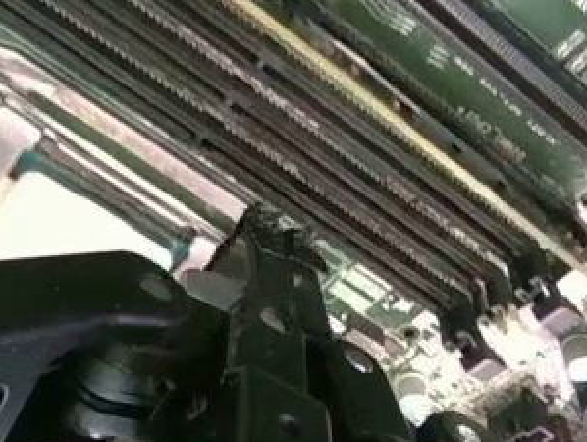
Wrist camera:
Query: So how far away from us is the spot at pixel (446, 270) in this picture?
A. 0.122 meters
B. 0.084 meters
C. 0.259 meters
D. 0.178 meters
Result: D.
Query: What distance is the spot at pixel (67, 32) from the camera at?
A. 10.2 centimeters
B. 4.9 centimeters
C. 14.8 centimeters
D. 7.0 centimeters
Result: C.
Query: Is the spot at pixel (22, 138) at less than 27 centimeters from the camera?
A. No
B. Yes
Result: B.
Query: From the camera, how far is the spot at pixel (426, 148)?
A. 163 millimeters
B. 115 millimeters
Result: A.
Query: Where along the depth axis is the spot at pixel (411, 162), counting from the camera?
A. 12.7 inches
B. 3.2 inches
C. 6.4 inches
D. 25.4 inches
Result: C.
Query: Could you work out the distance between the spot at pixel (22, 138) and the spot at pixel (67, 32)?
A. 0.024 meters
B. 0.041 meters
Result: A.
